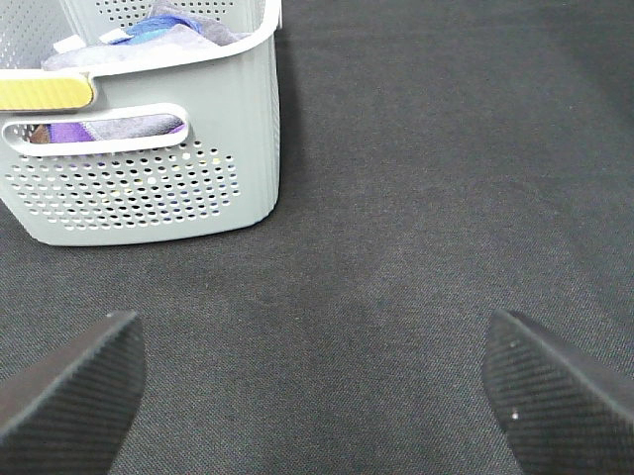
[INFO] the grey perforated basket at 150,188 left-right relation to gripper: left
